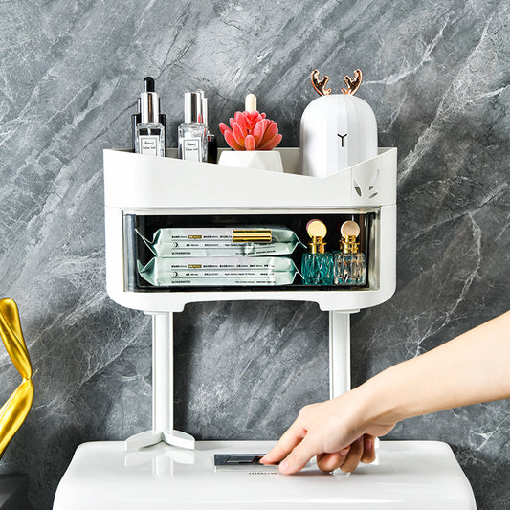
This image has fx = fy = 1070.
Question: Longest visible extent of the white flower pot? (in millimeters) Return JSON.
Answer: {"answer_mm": 65}

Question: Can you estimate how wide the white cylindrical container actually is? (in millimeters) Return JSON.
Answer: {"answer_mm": 82}

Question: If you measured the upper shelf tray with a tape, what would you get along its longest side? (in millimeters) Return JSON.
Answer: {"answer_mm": 295}

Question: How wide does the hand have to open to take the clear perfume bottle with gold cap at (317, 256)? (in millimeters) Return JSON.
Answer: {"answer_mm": 31}

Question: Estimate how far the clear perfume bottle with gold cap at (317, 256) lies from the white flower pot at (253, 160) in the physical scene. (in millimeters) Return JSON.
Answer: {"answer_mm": 121}

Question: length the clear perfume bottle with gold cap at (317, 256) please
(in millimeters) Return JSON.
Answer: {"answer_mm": 68}

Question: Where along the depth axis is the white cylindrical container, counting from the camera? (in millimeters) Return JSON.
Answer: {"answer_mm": 1080}

